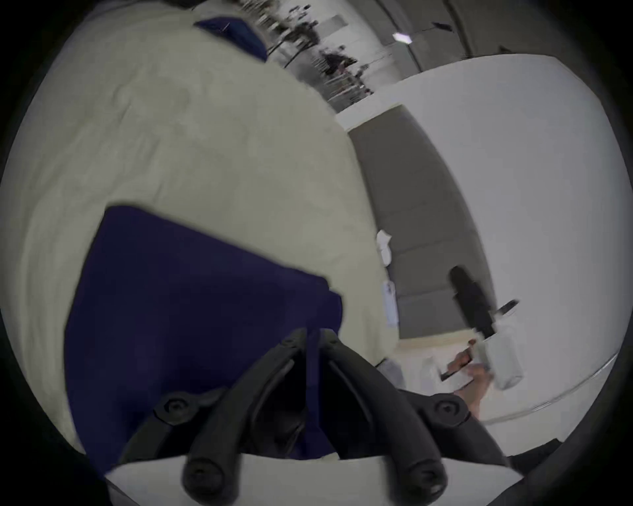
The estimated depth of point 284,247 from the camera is 28 cm.
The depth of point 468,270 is 49 cm.
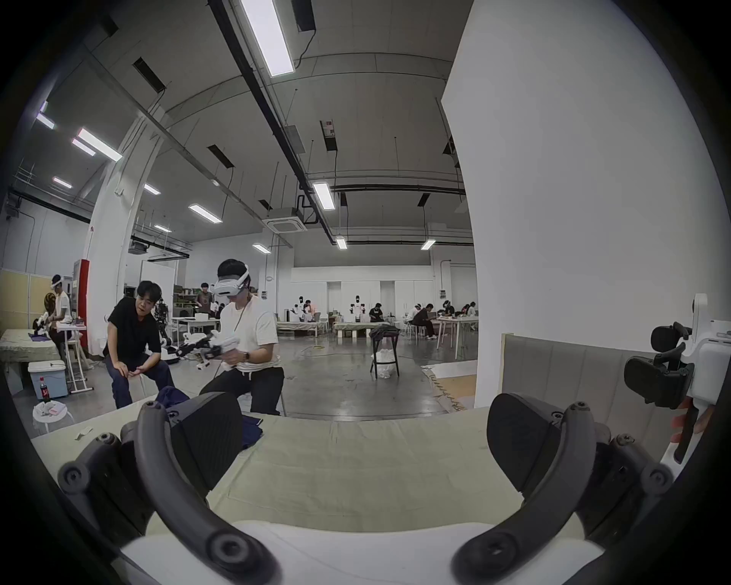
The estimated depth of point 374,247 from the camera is 942 cm.
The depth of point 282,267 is 939 cm.
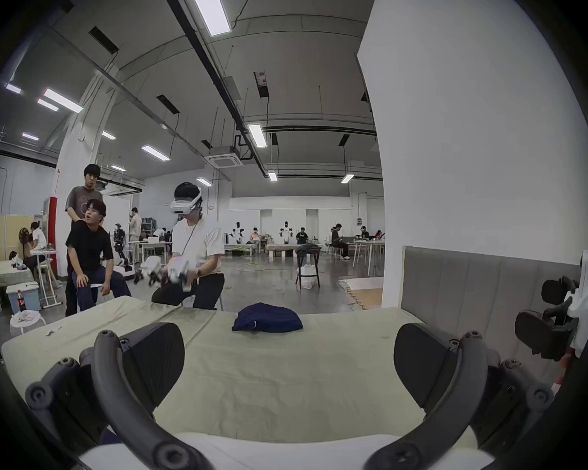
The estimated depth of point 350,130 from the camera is 442 cm.
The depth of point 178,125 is 570 cm.
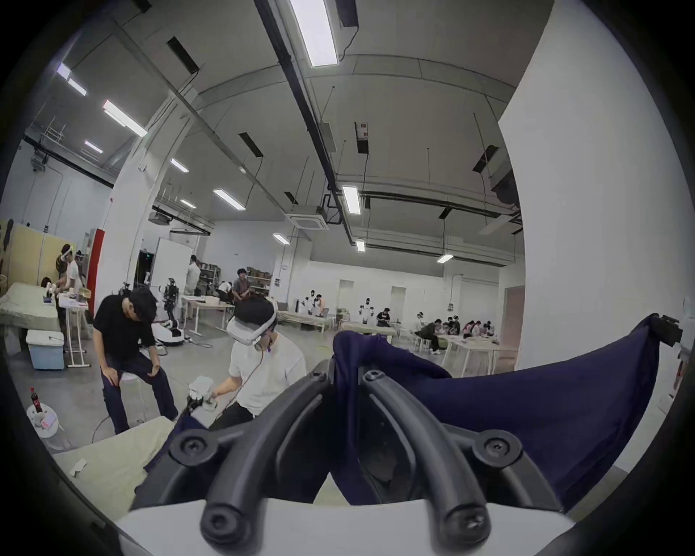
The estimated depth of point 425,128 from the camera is 374 cm.
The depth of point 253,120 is 388 cm.
